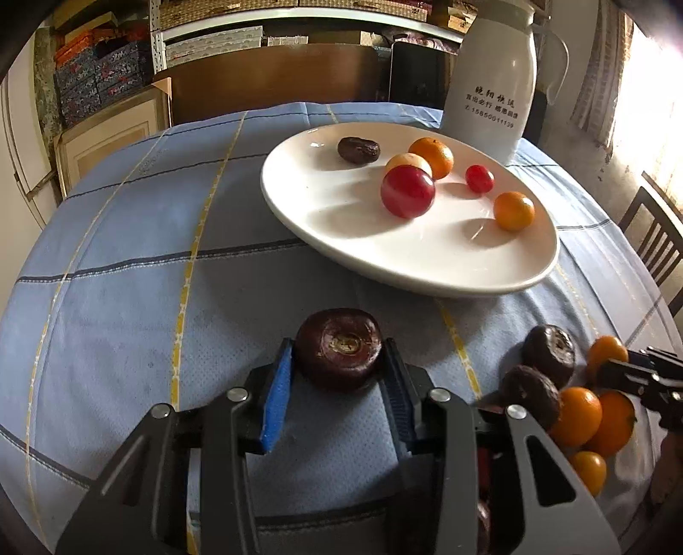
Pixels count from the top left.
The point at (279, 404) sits 85 mm from the camera.
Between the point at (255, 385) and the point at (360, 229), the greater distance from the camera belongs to the point at (360, 229).
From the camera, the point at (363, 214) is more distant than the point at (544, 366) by 87 mm.
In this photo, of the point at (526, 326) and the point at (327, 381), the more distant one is the point at (526, 326).
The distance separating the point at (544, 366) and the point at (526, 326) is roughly 42 mm.
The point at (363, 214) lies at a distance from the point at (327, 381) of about 132 mm.
